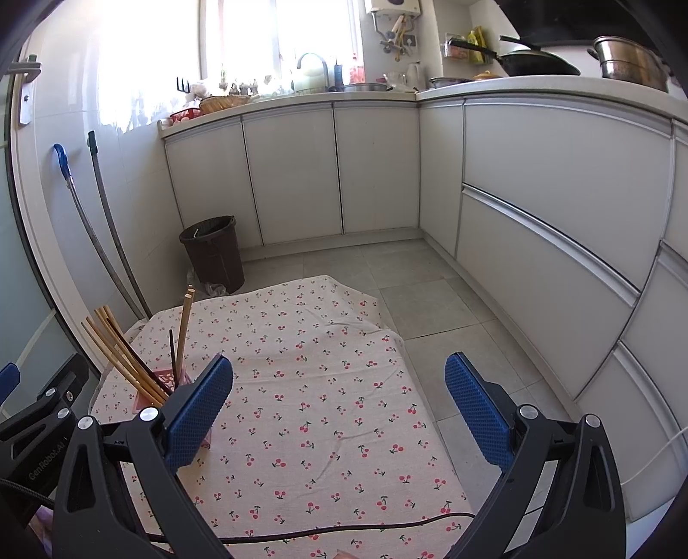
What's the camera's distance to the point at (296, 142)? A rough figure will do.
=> about 1.03 m
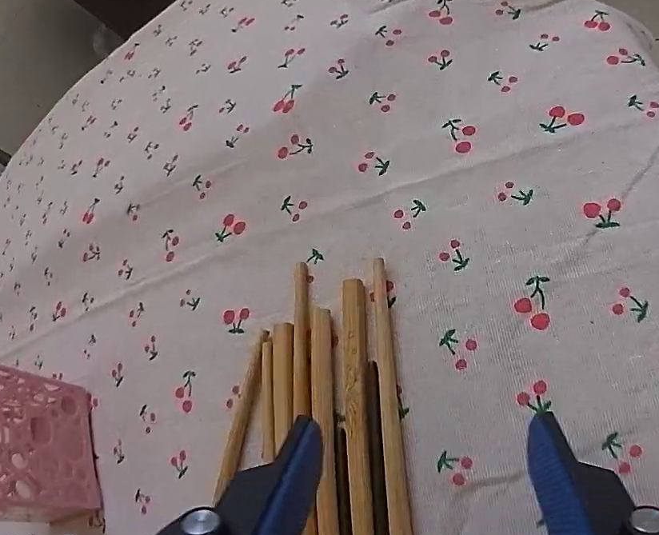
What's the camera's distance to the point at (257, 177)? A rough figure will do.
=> about 0.23 m
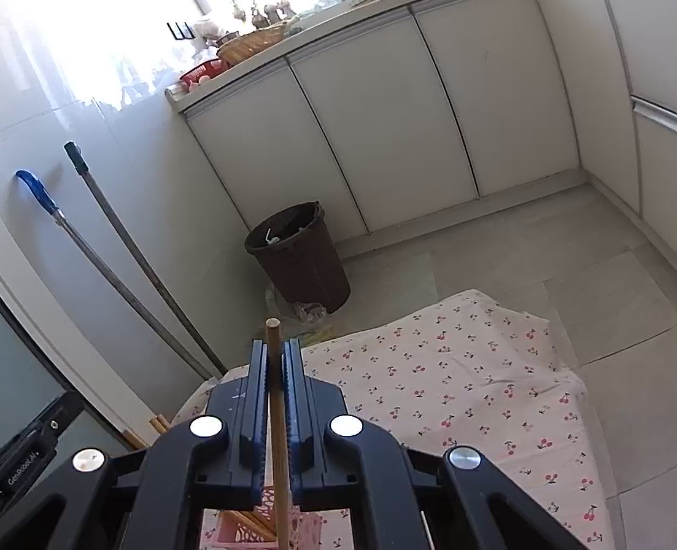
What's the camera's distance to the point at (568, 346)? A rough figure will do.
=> about 0.71 m
